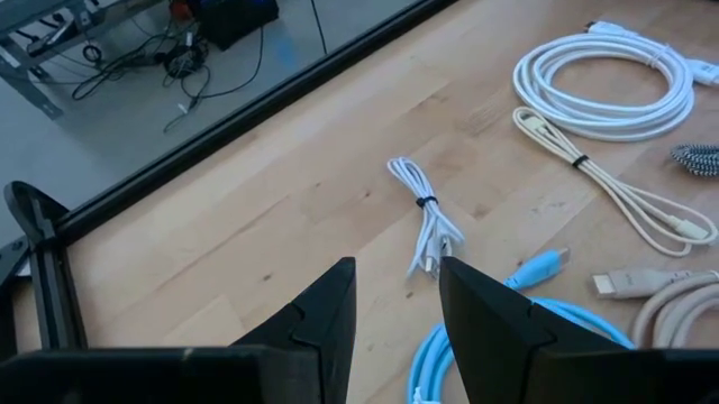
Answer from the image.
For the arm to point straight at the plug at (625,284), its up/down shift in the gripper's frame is 7.5 centimeters down.
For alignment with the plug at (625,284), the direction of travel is right.
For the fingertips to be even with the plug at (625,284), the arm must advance 11.0 centimeters.
